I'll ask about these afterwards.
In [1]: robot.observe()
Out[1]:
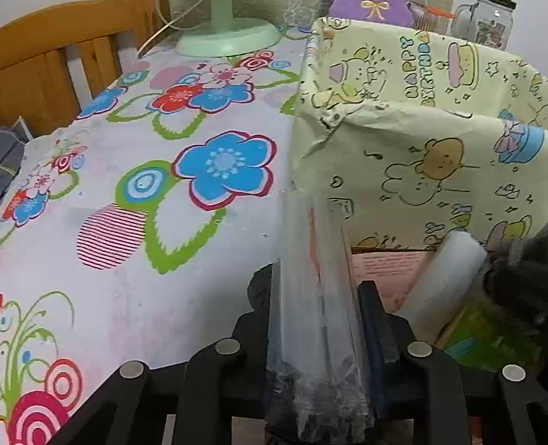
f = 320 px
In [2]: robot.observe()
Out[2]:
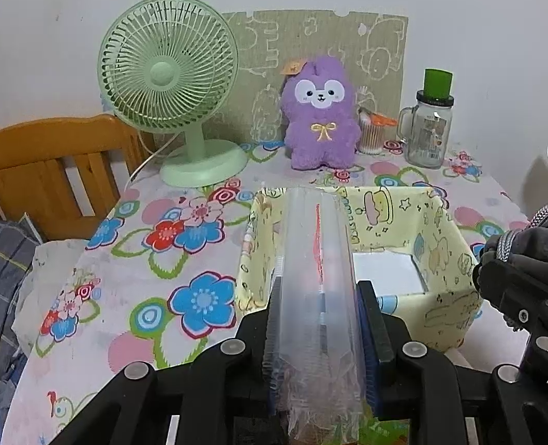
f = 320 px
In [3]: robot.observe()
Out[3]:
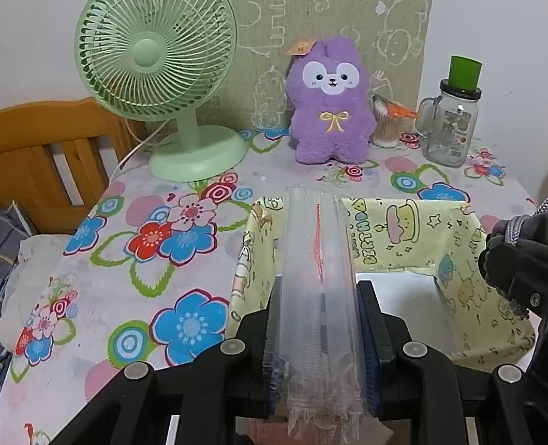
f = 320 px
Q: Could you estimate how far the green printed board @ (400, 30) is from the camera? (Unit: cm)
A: 46.6
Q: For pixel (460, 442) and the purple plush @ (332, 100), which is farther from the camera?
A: purple plush @ (332, 100)
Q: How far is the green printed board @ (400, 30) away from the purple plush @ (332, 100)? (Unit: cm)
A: 20.9
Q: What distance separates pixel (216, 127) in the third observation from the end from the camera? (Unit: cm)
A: 28.2
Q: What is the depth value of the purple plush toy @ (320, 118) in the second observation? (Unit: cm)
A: 53.0
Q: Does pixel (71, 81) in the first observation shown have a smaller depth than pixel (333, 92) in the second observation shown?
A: Nope.
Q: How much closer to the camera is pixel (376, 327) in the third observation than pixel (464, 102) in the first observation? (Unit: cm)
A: 14.9
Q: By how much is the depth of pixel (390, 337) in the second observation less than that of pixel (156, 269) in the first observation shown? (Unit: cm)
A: 10.5
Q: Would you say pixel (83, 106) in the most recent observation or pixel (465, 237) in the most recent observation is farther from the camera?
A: pixel (83, 106) in the most recent observation
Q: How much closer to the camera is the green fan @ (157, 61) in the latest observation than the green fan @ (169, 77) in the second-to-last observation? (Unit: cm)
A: 7.0
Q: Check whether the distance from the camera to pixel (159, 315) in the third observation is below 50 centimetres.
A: Yep.
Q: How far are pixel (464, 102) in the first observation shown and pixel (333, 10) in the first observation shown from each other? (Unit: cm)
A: 28.9
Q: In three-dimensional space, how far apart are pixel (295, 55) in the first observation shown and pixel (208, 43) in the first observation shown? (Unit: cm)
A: 13.3
